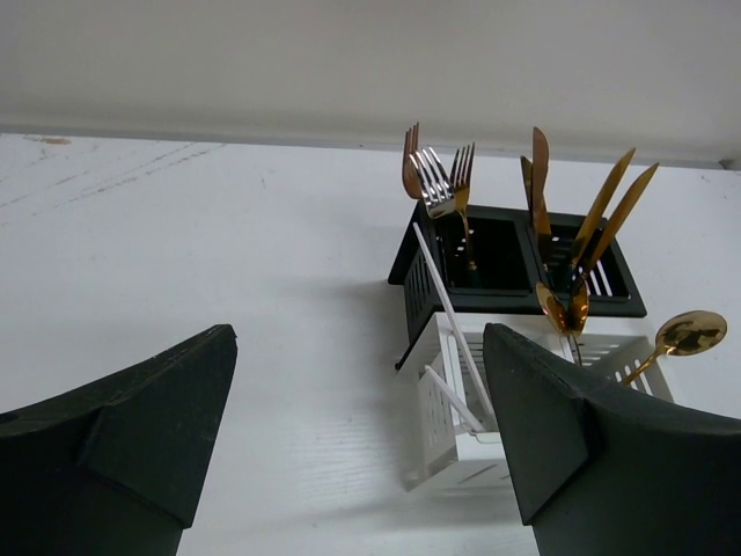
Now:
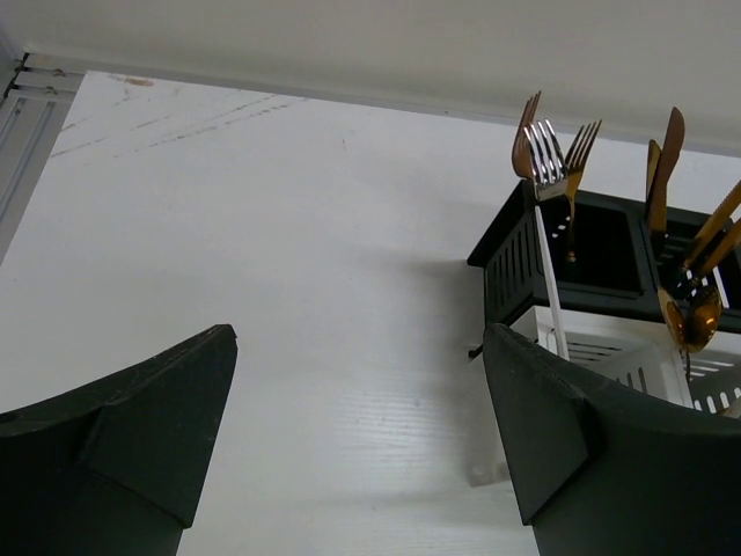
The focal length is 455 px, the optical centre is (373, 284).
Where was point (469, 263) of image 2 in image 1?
[389, 282]
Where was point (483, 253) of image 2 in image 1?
[399, 271]
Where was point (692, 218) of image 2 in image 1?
[571, 220]
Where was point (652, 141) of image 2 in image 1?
[522, 157]
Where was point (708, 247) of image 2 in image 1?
[589, 244]
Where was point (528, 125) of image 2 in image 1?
[413, 152]
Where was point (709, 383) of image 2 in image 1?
[605, 365]
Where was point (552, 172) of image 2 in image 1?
[440, 192]
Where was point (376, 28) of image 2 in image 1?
[283, 75]
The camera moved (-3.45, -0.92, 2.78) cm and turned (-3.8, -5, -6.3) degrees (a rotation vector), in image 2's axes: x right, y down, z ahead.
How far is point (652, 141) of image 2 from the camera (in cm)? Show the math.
In image 1: (522, 157)
Lens distortion: small
Without the rotation = (522, 157) rotated by (3.8, 5, 6.3) degrees = (587, 139)
Shift in x = 587 - 652 = -65 px
Pixels from centre = 587 - 373 = 214 px
Depth = (focal length × move right - pixels from centre × move ahead) / shift = (455 × (-3.45) - 214 × 2.78) / (-65) = (-1569.75 - 594.92) / (-65) = -2164.67 / (-65) = 33.3 cm
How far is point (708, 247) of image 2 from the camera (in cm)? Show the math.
In image 1: (589, 244)
Lens distortion: small
Without the rotation = (589, 244) rotated by (3.8, 5, 6.3) degrees = (646, 238)
Shift in x = 646 - 708 = -62 px
Pixels from centre = 646 - 373 = 273 px
Depth = (focal length × move right - pixels from centre × move ahead) / shift = (455 × (-3.45) - 273 × 2.78) / (-62) = (-1569.75 - 758.94) / (-62) = -2328.69 / (-62) = 37.6 cm
